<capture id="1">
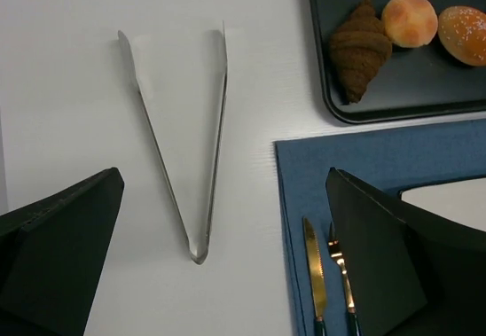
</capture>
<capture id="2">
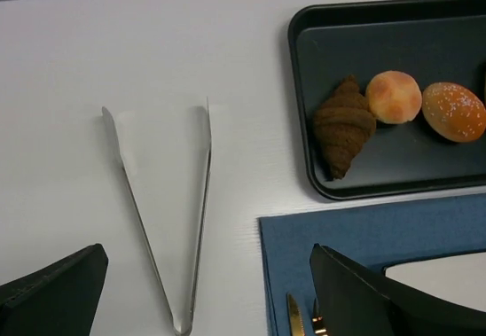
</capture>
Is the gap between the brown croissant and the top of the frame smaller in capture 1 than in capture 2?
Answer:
yes
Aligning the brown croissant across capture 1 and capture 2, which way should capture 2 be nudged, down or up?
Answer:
up
